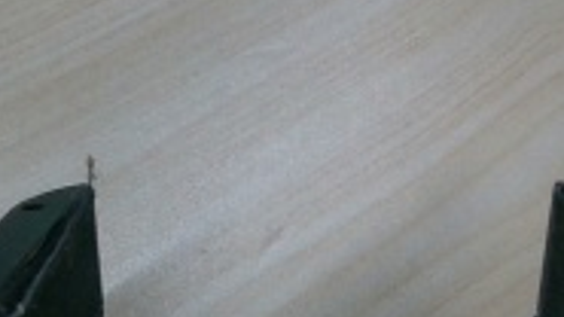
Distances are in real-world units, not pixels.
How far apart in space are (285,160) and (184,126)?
2.1cm

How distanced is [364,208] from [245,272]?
2.7 centimetres

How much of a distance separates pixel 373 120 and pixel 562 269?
57mm

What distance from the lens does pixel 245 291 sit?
0.390ft

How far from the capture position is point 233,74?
0.14 m

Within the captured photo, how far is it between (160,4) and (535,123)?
0.09m

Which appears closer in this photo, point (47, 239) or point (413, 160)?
point (47, 239)

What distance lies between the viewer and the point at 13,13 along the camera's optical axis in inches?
5.49

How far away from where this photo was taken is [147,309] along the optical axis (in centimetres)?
11.5

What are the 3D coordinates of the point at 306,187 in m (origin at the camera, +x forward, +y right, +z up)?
(0.130, 0.005, -0.006)

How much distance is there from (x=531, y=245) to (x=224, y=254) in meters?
0.06

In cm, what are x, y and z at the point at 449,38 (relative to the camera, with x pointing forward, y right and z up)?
(15.2, 3.8, 2.7)

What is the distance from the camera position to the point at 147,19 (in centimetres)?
14.3

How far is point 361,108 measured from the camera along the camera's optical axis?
0.459 feet

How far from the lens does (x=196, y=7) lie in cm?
14.7

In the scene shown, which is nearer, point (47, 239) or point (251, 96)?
point (47, 239)

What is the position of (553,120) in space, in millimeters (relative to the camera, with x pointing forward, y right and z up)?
(145, 59, 8)

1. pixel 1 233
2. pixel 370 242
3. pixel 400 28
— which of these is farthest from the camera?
pixel 400 28

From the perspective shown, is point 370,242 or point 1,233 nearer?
point 1,233

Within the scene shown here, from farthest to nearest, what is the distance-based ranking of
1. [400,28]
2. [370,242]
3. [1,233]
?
1. [400,28]
2. [370,242]
3. [1,233]

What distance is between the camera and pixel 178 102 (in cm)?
13.5

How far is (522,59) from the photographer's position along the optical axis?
152mm
